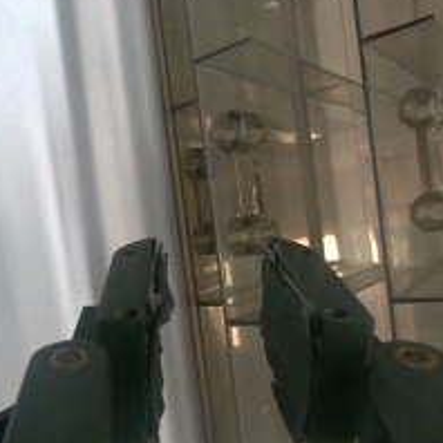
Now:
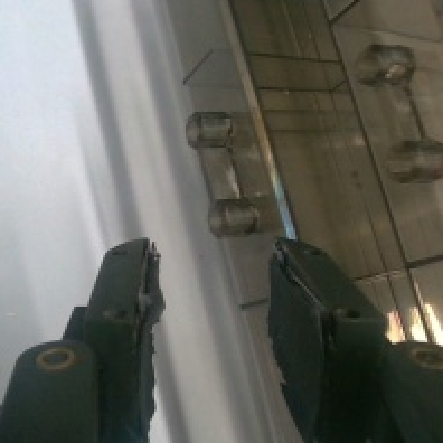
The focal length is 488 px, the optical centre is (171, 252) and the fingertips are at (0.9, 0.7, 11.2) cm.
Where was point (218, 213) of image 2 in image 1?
[243, 229]
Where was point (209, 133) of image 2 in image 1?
[244, 137]
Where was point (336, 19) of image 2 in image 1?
[370, 38]
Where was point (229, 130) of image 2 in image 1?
[263, 137]
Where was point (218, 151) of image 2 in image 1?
[245, 158]
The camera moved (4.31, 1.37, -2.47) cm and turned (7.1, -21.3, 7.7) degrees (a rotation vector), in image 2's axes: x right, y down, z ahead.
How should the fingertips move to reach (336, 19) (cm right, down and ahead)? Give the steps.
In image 1: (370, 38)
Lens distortion: small
With the camera's turn undone = (370, 38) rotated by (-7.1, 21.3, -7.7) degrees = (575, 22)
Disparity in x = 575 - 336 = 239 px
Pixels from centre = 575 - 171 = 404 px
Depth = (focal length * move right - pixels from centre * move ahead) / disparity = (488 * 4.31 - 404 * (-2.47)) / 239 = (2103.28 - (-997.88)) / 239 = 3101.16 / 239 = 13.0 cm
Right of the camera = (x - centre x) * depth / focal length = (336 - 171) * 13.0 / 488 = 4.4 cm
Down from the camera = (y - centre y) * depth / focal length = (19 - 252) * 13.0 / 488 = -6.2 cm
Offset = (right, down, depth) - fingertips = (4.4, -6.2, 13.0) - (0.9, 0.7, 11.2) = (3.5, -6.9, 1.8) cm
Between the fingers? no
